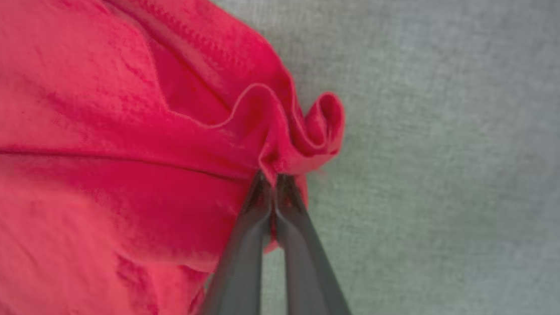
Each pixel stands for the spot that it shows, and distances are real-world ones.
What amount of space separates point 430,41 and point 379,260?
95 mm

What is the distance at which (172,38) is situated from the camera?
0.298 ft

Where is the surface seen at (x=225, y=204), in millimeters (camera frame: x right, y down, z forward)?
(-23, 20, 104)

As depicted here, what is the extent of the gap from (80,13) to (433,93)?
0.14 meters

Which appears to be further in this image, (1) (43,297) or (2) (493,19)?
(1) (43,297)

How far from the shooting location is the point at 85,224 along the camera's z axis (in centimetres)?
10.6

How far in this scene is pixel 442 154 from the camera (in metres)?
0.10

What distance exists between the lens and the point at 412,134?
3.94 inches

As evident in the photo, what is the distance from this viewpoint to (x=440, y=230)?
112 millimetres

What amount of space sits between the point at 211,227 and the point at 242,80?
62mm

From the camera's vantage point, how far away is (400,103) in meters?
0.10

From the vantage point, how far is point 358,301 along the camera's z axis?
0.404ft

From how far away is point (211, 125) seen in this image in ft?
0.31

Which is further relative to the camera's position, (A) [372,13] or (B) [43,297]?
(B) [43,297]

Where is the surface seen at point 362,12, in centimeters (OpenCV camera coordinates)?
(2.9, -5.1, 8.8)

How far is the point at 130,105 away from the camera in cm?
9.6

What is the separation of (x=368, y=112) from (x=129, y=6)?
9.8 centimetres

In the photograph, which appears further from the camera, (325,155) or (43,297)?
(43,297)

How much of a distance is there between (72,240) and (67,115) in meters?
0.06

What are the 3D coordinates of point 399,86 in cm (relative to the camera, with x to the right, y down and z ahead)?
(4.6, -2.7, 9.5)

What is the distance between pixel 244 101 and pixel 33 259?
0.13 meters
